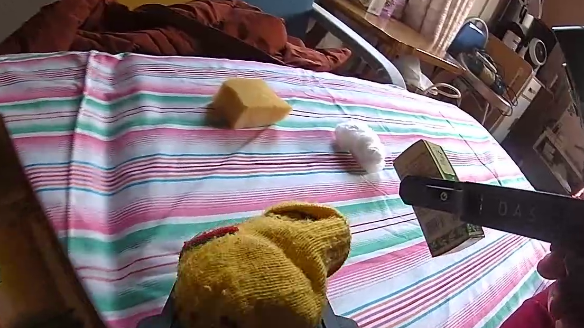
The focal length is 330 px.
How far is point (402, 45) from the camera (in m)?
0.901
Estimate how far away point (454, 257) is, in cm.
31.5
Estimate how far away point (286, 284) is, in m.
0.089
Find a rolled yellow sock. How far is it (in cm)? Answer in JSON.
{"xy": [254, 305], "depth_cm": 8.5}
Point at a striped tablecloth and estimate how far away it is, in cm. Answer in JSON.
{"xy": [127, 162], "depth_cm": 27.9}
